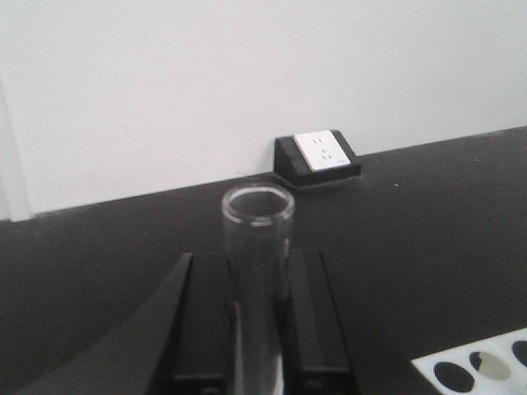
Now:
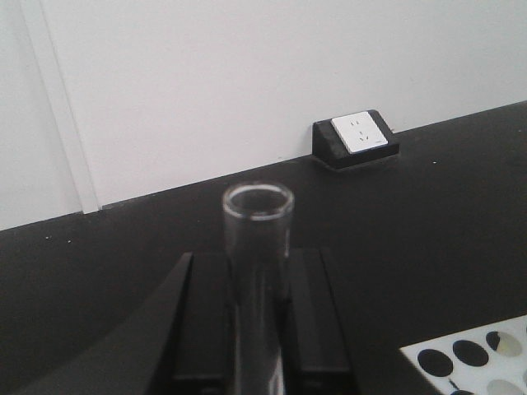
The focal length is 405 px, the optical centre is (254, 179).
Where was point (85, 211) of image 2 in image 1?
[13, 219]
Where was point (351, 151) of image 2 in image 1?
[313, 169]
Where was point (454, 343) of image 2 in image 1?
[435, 365]
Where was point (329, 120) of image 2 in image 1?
[291, 136]
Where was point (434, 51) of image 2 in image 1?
[395, 77]
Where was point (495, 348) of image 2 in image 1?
[478, 371]
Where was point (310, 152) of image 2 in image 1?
[270, 169]
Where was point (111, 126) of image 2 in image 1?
[52, 124]
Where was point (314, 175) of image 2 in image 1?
hidden
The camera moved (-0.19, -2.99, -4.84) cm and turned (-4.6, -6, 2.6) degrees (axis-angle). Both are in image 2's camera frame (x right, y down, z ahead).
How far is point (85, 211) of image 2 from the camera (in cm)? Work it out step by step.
In image 1: (13, 219)
Lens distortion: small
Corrected for the turn = (13, 219) rotated by (4.6, 6, -2.6) degrees = (70, 194)
Parallax in y = 194 − 211 = -17 px
Pixels from centre = 194 − 179 = 15 px
Depth = (focal length × move down − pixels from centre × move ahead) / parallax = (405 × (-2.99) − 15 × (-4.84)) / (-17) = (-1210.95 − (-72.6)) / (-17) = -1138.35 / (-17) = 67.0 cm
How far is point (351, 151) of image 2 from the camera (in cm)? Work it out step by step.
In image 1: (313, 169)
Lens distortion: small
Corrected for the turn = (313, 169) rotated by (4.6, 6, -2.6) degrees = (356, 132)
Parallax in y = 132 − 151 = -19 px
Pixels from centre = 132 − 179 = -47 px
Depth = (focal length × move down − pixels from centre × move ahead) / parallax = (405 × (-2.99) − (-47) × (-4.84)) / (-19) = (-1210.95 − 227.48) / (-19) = -1438.43 / (-19) = 75.7 cm
